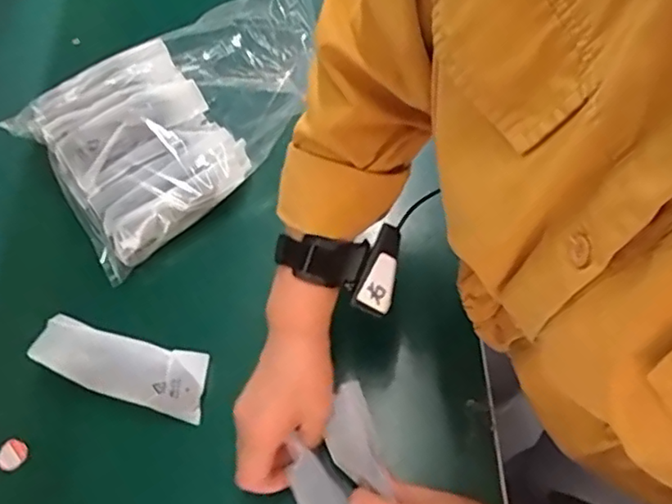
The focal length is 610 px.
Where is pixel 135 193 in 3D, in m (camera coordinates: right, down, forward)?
(-0.195, -0.057, 0.604)

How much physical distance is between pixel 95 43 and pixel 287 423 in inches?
37.11

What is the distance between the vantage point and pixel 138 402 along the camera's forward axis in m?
0.532

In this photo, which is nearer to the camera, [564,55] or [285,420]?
[564,55]

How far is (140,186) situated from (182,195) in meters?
0.041

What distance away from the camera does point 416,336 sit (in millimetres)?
546

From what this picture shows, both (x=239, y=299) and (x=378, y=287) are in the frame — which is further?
(x=239, y=299)

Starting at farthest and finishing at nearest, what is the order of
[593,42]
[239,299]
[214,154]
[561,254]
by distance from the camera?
[239,299] → [214,154] → [561,254] → [593,42]

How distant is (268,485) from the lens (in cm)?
46.8

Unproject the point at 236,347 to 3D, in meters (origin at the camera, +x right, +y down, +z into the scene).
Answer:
(-0.112, 0.107, 0.689)

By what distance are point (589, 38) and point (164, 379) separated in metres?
0.438

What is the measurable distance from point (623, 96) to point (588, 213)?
48mm

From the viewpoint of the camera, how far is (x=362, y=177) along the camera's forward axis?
0.435 meters

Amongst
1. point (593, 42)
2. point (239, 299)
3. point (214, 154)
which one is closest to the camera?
point (593, 42)

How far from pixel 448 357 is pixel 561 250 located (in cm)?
30.7

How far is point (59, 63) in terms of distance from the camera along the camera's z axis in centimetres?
112.0

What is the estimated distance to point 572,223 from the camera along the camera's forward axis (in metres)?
0.241

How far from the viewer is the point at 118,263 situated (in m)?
0.592

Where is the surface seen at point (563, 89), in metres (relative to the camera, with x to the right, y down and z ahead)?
(0.088, -0.063, 0.233)

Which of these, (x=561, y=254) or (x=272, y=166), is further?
(x=272, y=166)

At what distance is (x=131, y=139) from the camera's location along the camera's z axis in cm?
62.8

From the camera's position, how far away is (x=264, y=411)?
45.5 cm

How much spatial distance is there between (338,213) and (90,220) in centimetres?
33.9
